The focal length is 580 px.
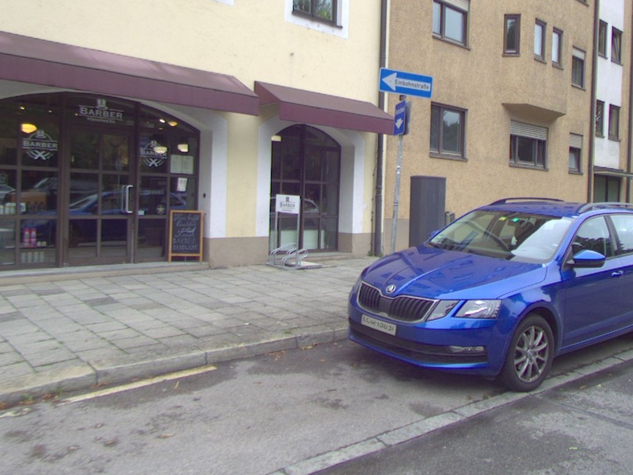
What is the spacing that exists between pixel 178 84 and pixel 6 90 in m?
2.25

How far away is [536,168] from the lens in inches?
671

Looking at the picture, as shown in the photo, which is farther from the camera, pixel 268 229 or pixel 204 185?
pixel 268 229

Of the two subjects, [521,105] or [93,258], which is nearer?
[93,258]

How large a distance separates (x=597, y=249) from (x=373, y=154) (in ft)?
25.1

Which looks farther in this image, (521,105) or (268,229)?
(521,105)

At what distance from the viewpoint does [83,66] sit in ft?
24.6

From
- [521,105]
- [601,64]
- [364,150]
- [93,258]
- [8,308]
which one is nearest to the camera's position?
[8,308]

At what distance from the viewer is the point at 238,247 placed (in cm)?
1025

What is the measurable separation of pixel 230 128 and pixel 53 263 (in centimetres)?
351

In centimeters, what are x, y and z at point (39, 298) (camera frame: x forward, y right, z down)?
(701, -331, 69)

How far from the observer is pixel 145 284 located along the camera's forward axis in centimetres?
813

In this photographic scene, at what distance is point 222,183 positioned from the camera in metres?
9.92

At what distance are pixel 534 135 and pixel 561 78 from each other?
1.80m

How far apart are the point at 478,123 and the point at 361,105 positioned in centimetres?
489

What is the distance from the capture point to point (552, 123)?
57.4 feet

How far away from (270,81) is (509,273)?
7.01 metres

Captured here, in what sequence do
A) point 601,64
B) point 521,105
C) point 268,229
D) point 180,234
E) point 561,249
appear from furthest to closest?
point 601,64, point 521,105, point 268,229, point 180,234, point 561,249

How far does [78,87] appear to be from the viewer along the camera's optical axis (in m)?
7.48

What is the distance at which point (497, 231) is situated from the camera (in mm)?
6719

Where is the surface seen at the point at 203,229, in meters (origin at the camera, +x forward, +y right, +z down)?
(9.98, -1.93, -0.15)

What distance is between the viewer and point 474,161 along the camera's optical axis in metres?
14.9

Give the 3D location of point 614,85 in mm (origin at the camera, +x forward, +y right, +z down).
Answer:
(20709, 10961, -5376)
